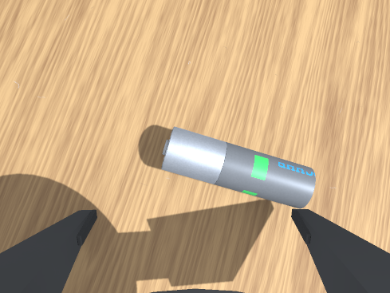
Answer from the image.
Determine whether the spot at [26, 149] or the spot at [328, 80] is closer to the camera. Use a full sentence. Between the spot at [26, 149] and the spot at [328, 80], the one more in the foreground is the spot at [26, 149].
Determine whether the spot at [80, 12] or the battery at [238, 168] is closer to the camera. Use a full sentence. Between the spot at [80, 12] and the battery at [238, 168], the one more in the foreground is the battery at [238, 168].
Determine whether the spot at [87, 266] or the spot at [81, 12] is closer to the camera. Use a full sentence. Between the spot at [87, 266] and the spot at [81, 12], the one more in the foreground is the spot at [87, 266].
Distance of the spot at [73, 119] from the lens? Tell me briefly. The depth of the spot at [73, 119] is 15.2 cm.
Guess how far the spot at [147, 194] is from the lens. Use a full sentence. The distance between the lens and the spot at [147, 194] is 15.0 cm.
